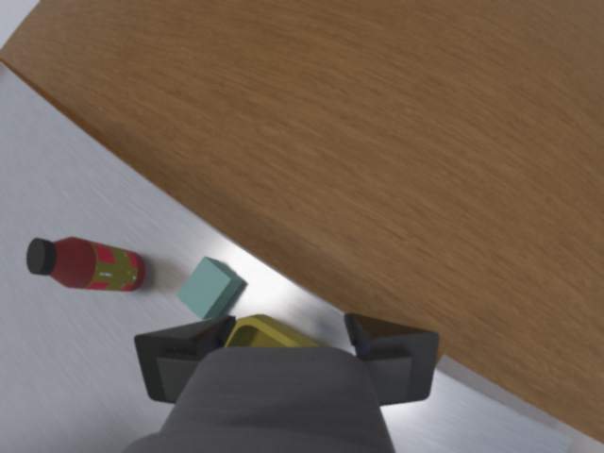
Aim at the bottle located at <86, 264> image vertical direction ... up
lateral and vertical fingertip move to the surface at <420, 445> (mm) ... right by 124, then down by 172
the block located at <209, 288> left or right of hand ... left
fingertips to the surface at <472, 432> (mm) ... 247
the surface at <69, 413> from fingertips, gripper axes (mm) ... left by 314, then down by 218, then forward by 94
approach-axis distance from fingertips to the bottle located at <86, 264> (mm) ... 54
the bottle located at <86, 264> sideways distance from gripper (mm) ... left by 179
